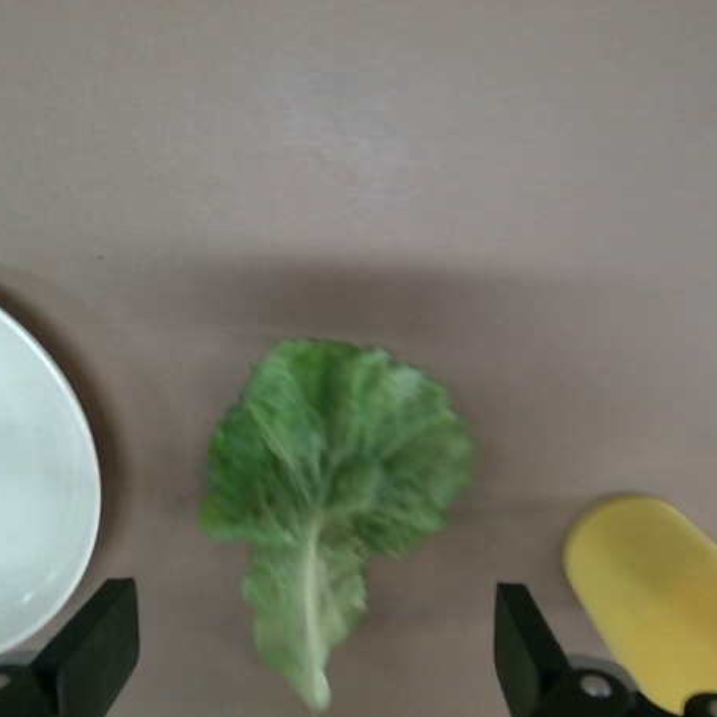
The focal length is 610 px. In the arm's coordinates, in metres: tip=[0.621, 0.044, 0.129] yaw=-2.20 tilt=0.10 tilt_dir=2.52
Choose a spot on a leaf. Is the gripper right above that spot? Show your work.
Leaf: at (330, 486)
Where the gripper would land: (335, 454)
Error right in the picture ≈ -0.002 m
Error up in the picture ≈ -0.014 m
Picture right, in the arm's axes = (cos(yaw), sin(yaw)) = (cos(-2.20), sin(-2.20)) = (-0.589, -0.808)
Picture up, in the arm's axes = (-sin(yaw), cos(yaw)) = (0.808, -0.589)
Move = error right * picture right + error up * picture up = -0.002 * (-0.589, -0.808) + (-0.014) * (0.808, -0.589) = (-0.010, 0.010) m
Target = tip + move = (0.621, 0.044) + (-0.010, 0.010) = (0.611, 0.054) m
Distance to move = sqrt((-0.010)^2 + 0.010^2) = 0.014 m
Lined up (within 0.02 m)? 0.014 < 0.02, so yes
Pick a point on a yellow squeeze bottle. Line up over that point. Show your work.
Yellow squeeze bottle: at (697, 625)
Where the gripper would land: (335, 454)
Error right in the picture ≈ 0.129 m
Error up in the picture ≈ -0.040 m
Picture right, in the arm's axes = (cos(yaw), sin(yaw)) = (cos(-2.20), sin(-2.20)) = (-0.589, -0.808)
Picture up, in the arm's axes = (-sin(yaw), cos(yaw)) = (0.808, -0.589)
Move = error right * picture right + error up * picture up = 0.129 * (-0.589, -0.808) + (-0.040) * (0.808, -0.589) = (-0.108, -0.081) m
Target = tip + move = (0.621, 0.044) + (-0.108, -0.081) = (0.513, -0.037) m
Distance to move = sqrt((-0.108)^2 + (-0.081)^2) = 0.135 m
Lined up to begin with (within 0.02 m)? 0.135 >= 0.02, so no
